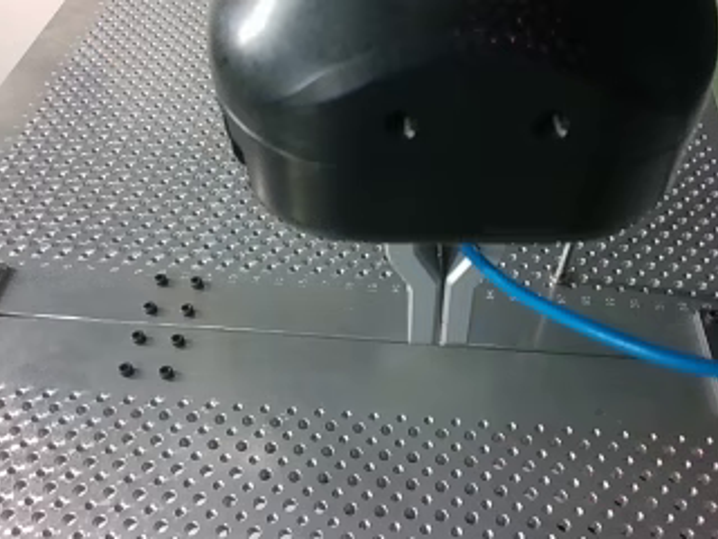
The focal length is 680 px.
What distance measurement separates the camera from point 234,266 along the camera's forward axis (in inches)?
23.40

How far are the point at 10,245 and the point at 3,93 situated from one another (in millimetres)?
245

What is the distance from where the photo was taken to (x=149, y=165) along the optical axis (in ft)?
2.250

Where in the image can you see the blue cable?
[624, 342]

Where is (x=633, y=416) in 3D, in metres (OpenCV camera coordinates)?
(0.202, 0.108, 0.490)

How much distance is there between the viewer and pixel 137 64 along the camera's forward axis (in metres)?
0.808

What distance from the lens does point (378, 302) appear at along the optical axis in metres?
0.566

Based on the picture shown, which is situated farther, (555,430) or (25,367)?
(25,367)

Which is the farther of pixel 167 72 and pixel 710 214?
pixel 167 72

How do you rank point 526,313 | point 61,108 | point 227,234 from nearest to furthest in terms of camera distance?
point 526,313
point 227,234
point 61,108

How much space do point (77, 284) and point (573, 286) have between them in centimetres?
41.7

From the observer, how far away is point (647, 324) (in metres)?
0.547

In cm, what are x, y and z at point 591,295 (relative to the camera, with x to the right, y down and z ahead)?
(19.6, 2.2, 56.9)

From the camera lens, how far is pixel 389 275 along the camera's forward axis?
0.587 m

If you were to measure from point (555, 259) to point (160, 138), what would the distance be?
41.4 centimetres

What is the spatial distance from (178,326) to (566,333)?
0.311 meters

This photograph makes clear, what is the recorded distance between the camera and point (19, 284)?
1.908 ft

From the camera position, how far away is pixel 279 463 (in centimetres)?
47.2
